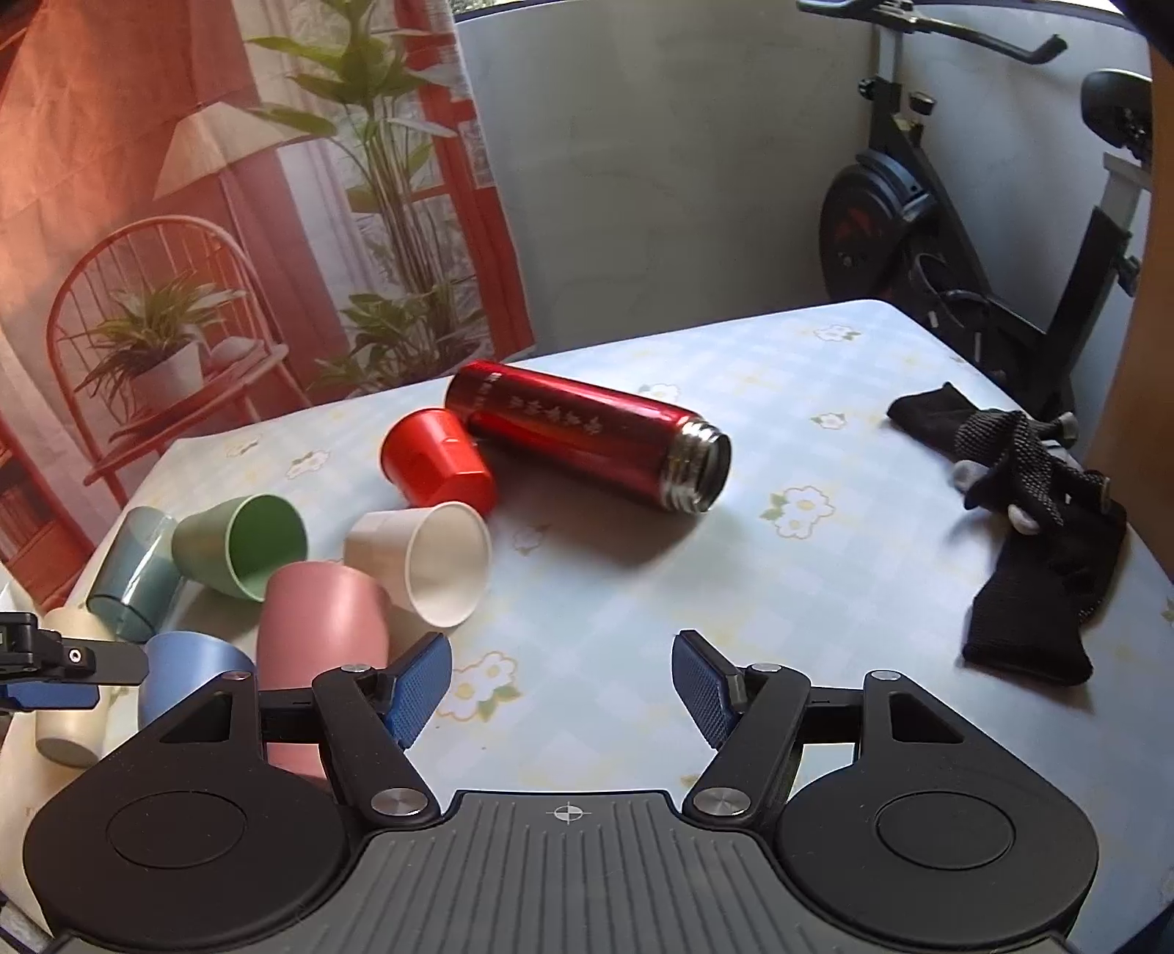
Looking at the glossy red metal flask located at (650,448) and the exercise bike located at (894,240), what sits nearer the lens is the glossy red metal flask.
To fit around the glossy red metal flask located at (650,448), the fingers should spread 53 mm.
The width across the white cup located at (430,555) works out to 80 mm.
